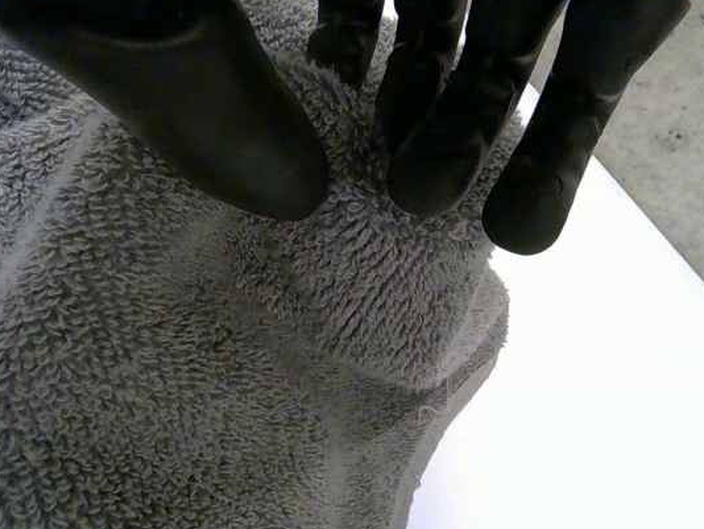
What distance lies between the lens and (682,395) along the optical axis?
1.453ft

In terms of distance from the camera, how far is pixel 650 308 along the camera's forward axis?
0.485m

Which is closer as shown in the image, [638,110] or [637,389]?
[637,389]

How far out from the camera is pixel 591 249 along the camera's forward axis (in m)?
0.489

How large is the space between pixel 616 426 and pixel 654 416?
5.0cm

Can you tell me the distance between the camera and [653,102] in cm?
56.3

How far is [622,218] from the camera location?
54.4cm

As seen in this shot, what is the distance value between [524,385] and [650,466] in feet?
0.394

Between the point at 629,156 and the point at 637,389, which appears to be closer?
the point at 637,389

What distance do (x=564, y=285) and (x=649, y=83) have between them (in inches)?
11.21

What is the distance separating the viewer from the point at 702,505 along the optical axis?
387mm

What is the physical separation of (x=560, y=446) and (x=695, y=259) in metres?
0.339

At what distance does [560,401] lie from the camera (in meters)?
0.379

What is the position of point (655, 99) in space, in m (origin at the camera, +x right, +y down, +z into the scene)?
(0.334, -0.181, 0.561)

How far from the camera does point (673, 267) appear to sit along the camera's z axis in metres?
0.543

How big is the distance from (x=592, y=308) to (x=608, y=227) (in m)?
0.117

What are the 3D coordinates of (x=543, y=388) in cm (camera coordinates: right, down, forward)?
(14.0, 9.1, 37.8)

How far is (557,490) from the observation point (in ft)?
1.113

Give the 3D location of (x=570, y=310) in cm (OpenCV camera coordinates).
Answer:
(18.3, 3.9, 43.3)

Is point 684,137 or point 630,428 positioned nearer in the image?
point 630,428

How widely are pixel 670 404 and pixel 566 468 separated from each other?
147 millimetres
